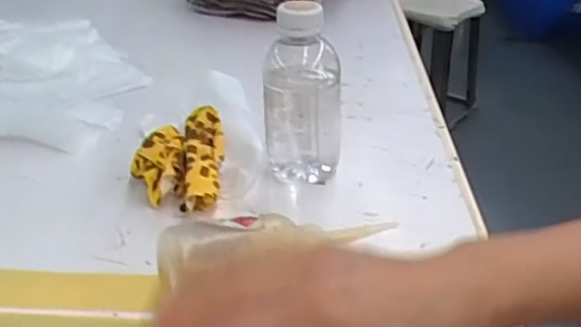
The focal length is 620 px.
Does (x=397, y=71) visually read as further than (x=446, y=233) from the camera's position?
Yes

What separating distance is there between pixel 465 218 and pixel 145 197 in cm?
27.6

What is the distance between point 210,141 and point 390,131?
0.199 m

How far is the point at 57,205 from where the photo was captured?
1.825ft

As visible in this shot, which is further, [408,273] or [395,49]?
[395,49]

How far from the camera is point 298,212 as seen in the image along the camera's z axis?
21.47 inches

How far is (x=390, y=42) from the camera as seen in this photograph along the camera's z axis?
2.957 ft

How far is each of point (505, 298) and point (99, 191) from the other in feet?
1.297

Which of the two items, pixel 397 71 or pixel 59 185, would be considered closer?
pixel 59 185

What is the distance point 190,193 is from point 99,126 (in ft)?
0.667

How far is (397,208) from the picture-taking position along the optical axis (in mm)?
528

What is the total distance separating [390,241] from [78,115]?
361mm

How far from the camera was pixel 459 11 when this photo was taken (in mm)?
2162

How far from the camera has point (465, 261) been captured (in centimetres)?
30.2

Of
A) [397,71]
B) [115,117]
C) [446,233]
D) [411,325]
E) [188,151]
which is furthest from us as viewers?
[397,71]

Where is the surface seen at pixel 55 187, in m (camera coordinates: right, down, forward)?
(-0.216, 0.022, 0.569)

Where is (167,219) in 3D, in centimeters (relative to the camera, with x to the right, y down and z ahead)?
(-10.4, 4.8, 52.3)

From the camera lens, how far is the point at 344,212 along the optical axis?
536 mm

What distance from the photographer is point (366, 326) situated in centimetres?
26.9

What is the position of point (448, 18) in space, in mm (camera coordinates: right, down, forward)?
(539, -494, 2111)

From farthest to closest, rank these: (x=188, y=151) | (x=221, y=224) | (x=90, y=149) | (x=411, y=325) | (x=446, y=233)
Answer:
(x=90, y=149) → (x=188, y=151) → (x=446, y=233) → (x=221, y=224) → (x=411, y=325)

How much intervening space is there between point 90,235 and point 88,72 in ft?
1.084

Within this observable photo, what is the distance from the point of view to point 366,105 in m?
0.722
